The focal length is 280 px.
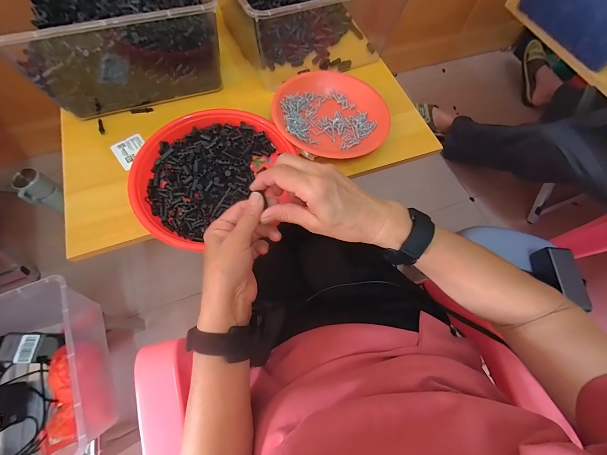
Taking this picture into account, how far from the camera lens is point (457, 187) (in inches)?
42.77

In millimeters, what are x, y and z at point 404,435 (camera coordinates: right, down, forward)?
(79, 162, 214)

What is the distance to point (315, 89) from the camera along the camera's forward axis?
50.2 cm

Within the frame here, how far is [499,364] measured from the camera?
1.184 ft

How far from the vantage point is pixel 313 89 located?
0.501m

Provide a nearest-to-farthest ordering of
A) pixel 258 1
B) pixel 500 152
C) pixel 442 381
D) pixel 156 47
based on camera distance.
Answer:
pixel 442 381
pixel 156 47
pixel 258 1
pixel 500 152

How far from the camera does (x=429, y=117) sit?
110.8 cm

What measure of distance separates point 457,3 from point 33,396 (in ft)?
5.866

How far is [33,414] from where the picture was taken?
1.738 ft

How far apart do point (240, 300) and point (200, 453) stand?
0.136 m

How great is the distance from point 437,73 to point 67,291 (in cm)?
161.1

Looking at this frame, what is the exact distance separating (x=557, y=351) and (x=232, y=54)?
2.162 feet

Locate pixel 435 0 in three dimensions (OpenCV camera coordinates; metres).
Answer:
(0.519, -0.896, 1.087)

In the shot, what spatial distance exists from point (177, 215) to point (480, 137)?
0.977 metres

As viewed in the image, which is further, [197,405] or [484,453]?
[197,405]

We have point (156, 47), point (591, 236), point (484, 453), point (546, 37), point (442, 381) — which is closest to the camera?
point (484, 453)

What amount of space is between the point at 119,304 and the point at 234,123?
0.709 metres

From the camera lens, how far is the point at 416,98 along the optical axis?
137.9cm

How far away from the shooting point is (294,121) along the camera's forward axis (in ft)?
1.511

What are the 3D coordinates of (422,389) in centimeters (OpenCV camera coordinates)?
(10.5, 14.3, 24.3)

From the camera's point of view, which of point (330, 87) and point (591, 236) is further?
point (591, 236)

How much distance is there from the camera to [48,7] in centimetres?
46.8
